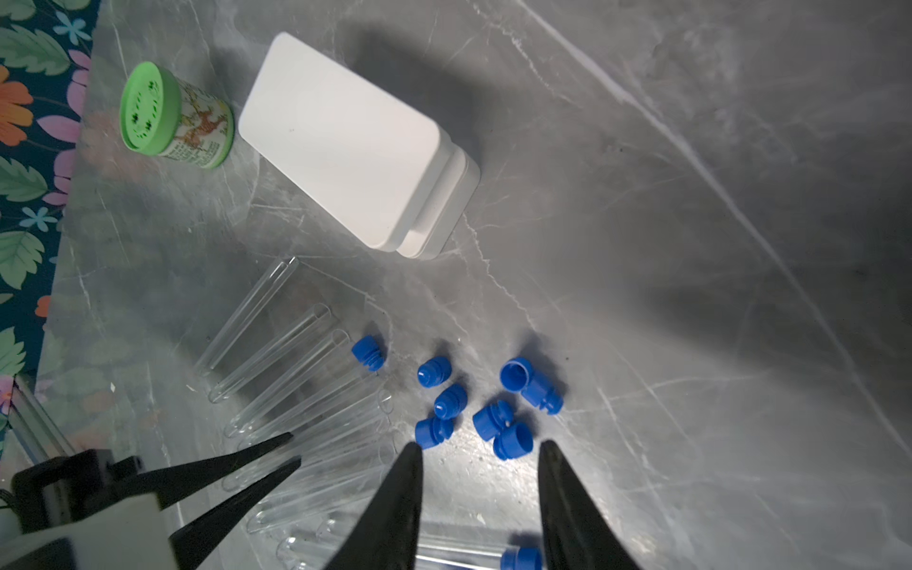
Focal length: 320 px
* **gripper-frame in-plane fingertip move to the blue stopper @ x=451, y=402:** Left by 12 millimetres and down by 54 millimetres
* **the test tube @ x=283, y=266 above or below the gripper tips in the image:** Above
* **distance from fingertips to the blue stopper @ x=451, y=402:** 91 millimetres
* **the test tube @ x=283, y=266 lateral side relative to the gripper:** Left
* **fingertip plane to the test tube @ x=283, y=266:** 175 millimetres
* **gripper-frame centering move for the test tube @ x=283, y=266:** Left by 156 millimetres and down by 21 millimetres
